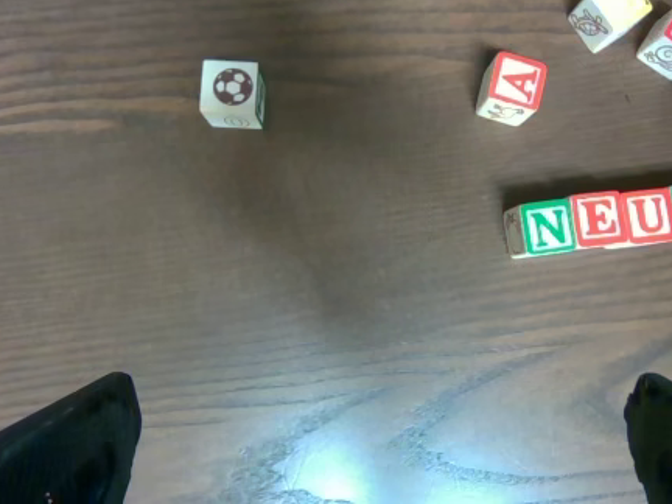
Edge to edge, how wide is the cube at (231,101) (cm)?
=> 3.4cm
